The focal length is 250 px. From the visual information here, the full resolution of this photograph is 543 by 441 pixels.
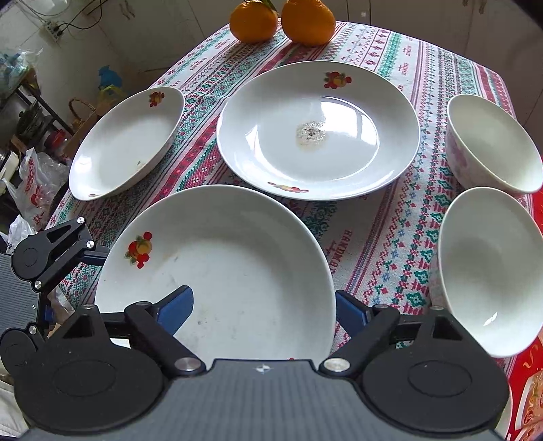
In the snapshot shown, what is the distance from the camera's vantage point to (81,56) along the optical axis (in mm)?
1026

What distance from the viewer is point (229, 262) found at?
18.7cm

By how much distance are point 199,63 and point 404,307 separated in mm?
433

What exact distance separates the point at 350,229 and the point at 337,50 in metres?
0.284

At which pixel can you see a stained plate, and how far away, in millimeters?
[315,132], 225 millimeters

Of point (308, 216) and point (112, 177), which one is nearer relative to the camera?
point (308, 216)

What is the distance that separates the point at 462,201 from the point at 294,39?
32.4 centimetres

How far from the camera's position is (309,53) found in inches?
11.40

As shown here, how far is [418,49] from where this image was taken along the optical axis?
0.860 ft

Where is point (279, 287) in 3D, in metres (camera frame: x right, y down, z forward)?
(0.011, 0.037, 0.169)

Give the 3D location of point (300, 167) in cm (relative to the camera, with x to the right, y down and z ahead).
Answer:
(3.2, -5.6, 21.1)

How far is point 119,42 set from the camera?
1.137 m

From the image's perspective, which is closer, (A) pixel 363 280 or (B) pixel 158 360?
(B) pixel 158 360

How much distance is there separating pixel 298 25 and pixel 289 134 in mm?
198

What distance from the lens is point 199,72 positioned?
1.070ft

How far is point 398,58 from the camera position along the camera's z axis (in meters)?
0.258

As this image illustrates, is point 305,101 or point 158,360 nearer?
point 158,360

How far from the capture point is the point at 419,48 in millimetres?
262
